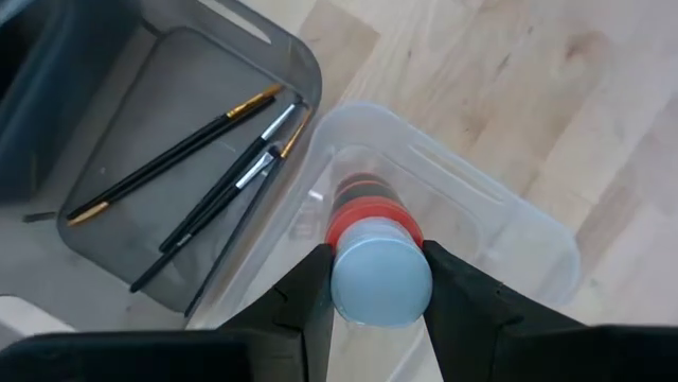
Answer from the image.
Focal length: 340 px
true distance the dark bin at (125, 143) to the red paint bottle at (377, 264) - 22.0 centimetres.
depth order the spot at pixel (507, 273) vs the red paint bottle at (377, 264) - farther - The spot at pixel (507, 273).
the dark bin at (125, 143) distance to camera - 23.2 centimetres.
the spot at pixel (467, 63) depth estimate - 22.8 centimetres.
